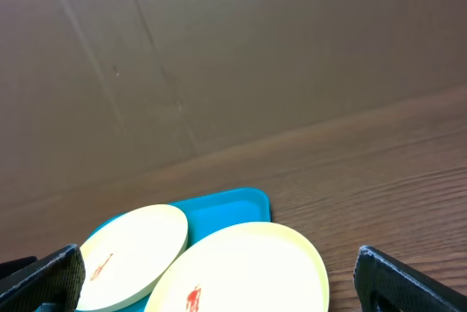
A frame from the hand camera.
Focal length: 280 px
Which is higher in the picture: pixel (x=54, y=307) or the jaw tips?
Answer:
the jaw tips
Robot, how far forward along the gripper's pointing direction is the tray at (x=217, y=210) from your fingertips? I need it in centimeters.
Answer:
28.6 centimeters
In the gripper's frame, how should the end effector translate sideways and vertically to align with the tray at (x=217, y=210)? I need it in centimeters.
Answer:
0.3 centimeters to the left; 18.2 centimeters down
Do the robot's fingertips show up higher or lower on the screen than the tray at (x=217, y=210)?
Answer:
lower
